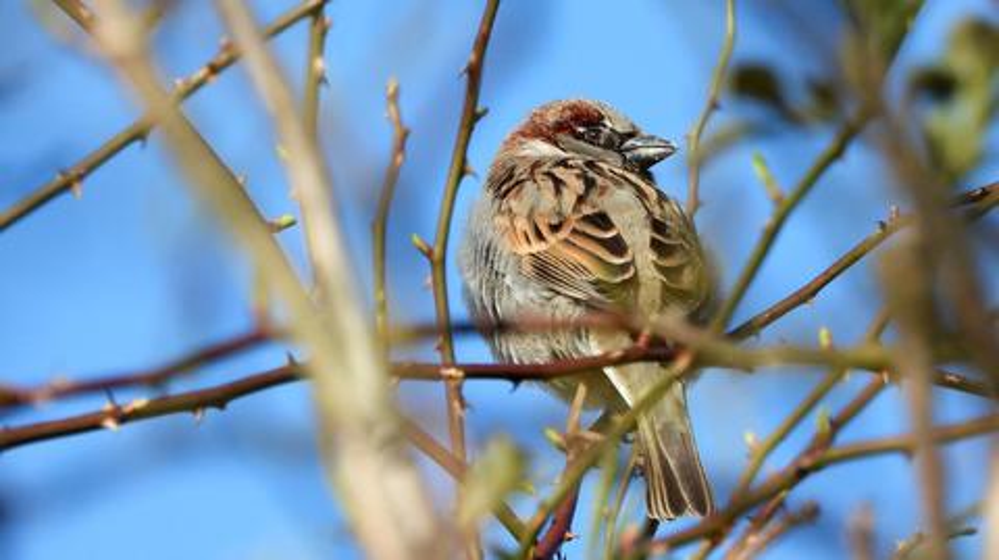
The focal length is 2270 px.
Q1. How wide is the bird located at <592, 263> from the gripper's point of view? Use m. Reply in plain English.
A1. A gripper closing on the bird located at <592, 263> needs an opening of about 0.066 m.

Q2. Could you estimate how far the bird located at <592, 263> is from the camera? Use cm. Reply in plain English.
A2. Seen from the camera, the bird located at <592, 263> lies at a depth of 61.4 cm.

